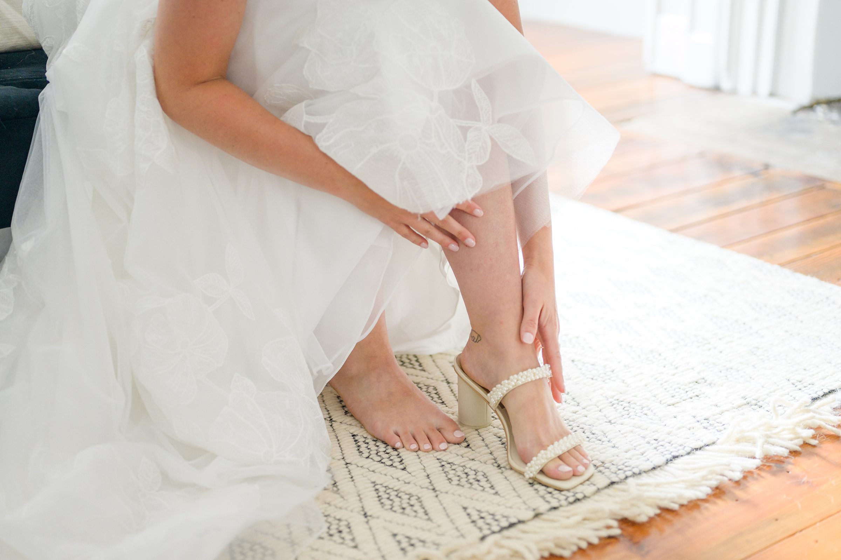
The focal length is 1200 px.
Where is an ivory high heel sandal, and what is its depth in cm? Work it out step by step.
Position in the image: (481, 418)
Endpoints: (452, 364), (577, 485)
Apparent span = √((577 - 452)² + (485 - 364)²) = 174 px
Real span ≈ 20.0 cm
Distance = focal length · real span / apparent span = 1200 · 20.0 / 174 = 137.9 cm
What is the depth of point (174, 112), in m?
1.368
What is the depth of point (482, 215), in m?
1.350
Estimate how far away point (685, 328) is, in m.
1.707
